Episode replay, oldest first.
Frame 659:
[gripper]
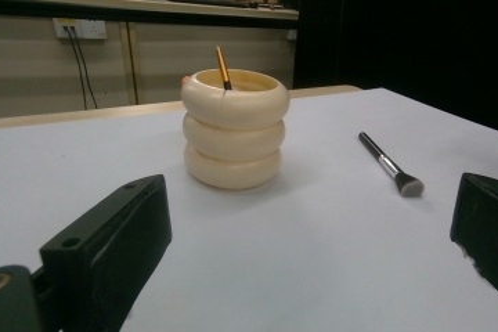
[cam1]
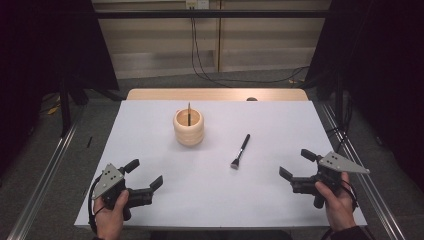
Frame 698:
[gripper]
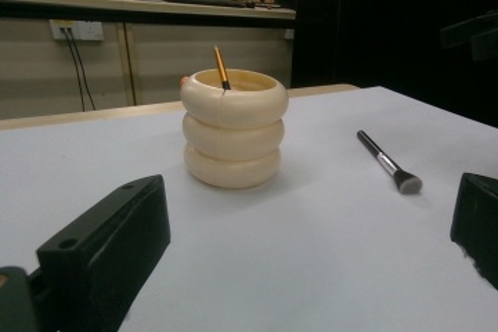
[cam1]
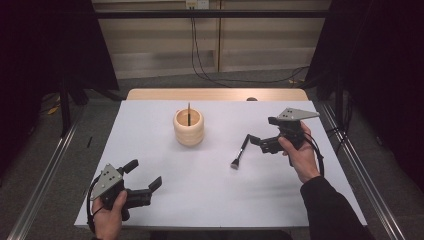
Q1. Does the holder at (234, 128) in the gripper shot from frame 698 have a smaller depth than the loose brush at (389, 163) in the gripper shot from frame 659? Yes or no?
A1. yes

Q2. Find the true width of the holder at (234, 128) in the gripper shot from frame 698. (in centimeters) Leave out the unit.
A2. 9.5

